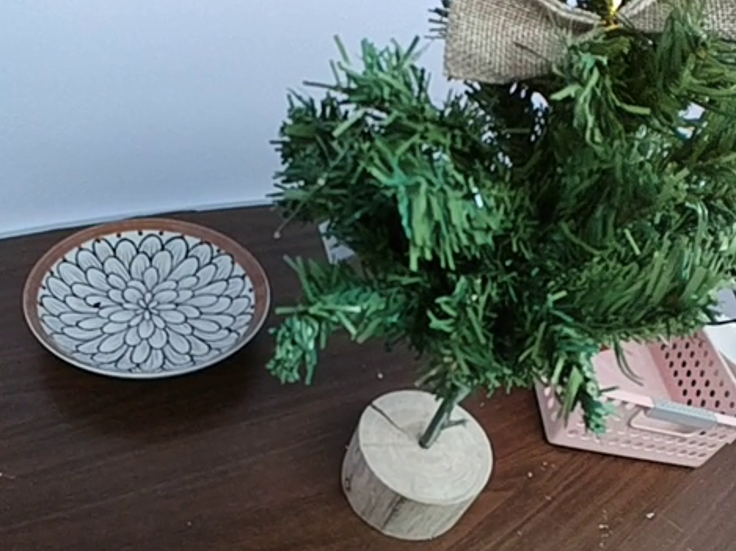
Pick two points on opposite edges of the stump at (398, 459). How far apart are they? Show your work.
Real span ≈ 8.8 cm
Edges: (351, 438), (477, 495)
Span in pixels = sqrt((477 - 351)^2 + (495 - 438)^2) = 138 px
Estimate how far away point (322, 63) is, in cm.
57.0
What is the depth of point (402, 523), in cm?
32.2
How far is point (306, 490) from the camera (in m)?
0.35
